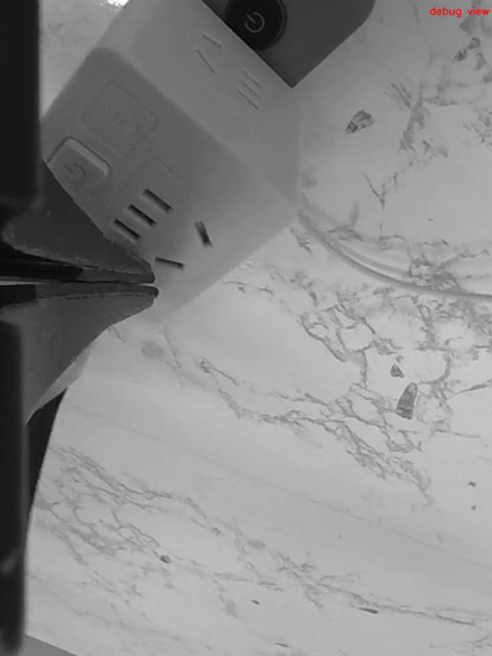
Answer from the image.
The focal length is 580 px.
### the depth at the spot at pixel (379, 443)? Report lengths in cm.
32 cm from the camera.

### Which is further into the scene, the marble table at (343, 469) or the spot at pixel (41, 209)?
The marble table at (343, 469) is the farther one.

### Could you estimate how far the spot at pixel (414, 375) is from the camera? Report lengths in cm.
Maybe 28 cm.

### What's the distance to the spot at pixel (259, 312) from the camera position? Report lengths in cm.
Somewhere near 28 cm.

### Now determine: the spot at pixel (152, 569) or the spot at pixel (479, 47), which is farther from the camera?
The spot at pixel (152, 569) is more distant.

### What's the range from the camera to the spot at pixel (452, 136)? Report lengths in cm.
The camera is 20 cm from the spot at pixel (452, 136).

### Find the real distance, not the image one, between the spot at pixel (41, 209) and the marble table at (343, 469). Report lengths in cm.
About 30 cm, straight-line.

